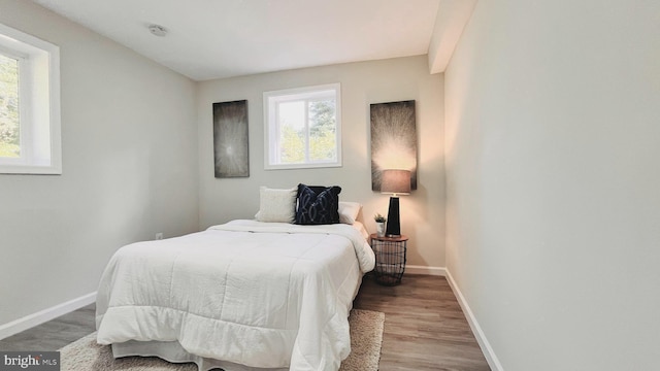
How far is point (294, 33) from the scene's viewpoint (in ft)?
8.97

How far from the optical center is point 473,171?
78.7 inches

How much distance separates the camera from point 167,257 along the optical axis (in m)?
1.65

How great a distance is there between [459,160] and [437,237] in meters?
1.14

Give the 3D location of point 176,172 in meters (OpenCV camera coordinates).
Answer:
(-2.04, -0.17, 3.63)

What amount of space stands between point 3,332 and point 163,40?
9.15 feet

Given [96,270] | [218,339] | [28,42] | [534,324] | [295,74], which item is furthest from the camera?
[295,74]

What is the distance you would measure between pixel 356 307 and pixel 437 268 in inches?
52.1

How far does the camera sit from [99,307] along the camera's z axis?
5.78 ft

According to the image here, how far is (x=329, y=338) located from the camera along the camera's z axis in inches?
55.4

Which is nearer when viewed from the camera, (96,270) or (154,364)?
(154,364)

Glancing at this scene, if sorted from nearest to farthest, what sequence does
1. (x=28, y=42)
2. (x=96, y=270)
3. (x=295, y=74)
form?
(x=28, y=42) → (x=96, y=270) → (x=295, y=74)

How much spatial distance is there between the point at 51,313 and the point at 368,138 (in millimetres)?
3417

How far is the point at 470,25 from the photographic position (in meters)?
2.02

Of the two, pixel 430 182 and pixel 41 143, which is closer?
pixel 41 143

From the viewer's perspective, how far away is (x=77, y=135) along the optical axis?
2484 mm

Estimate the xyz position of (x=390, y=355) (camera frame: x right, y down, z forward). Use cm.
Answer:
(38, 107, 171)

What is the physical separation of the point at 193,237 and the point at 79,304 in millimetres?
1370

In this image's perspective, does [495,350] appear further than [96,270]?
No

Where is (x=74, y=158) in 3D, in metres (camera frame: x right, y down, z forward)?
(-2.30, -0.25, 2.45)

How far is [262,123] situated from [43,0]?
217 cm

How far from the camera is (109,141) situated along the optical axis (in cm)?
278

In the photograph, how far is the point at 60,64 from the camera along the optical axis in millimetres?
2344
